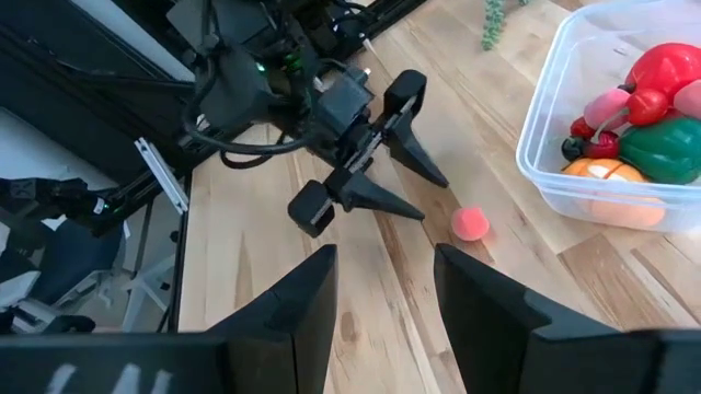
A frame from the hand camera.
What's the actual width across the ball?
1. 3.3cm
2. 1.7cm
1
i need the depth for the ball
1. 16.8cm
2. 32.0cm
2
